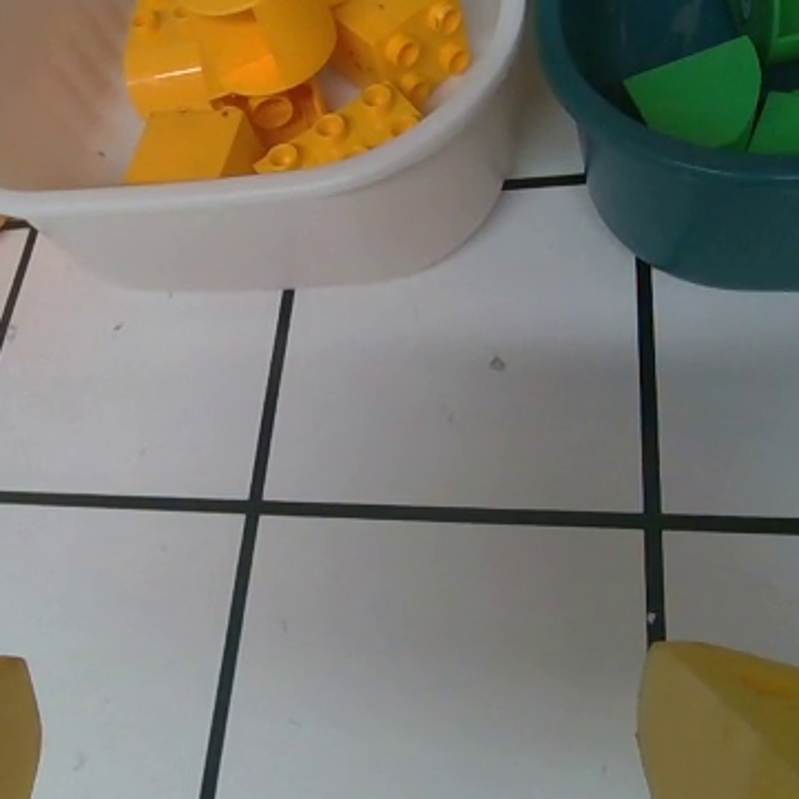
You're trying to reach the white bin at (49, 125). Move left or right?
left

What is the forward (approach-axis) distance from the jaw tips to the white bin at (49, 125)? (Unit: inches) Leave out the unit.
8.7

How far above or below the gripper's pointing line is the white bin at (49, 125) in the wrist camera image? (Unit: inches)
up by 0.8

